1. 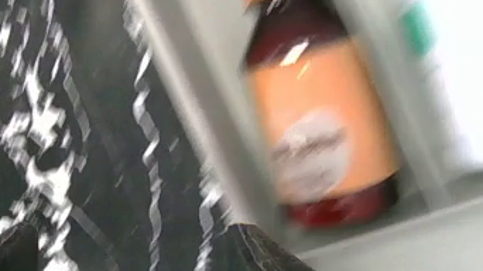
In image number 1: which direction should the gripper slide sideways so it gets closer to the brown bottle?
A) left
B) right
B
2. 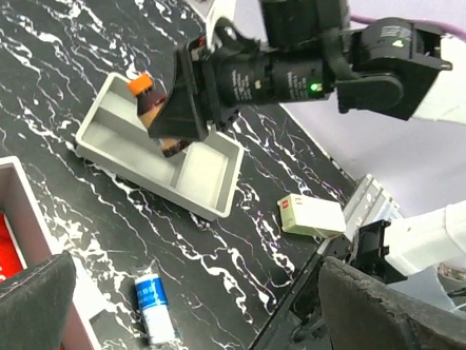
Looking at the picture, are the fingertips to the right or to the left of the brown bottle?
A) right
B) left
A
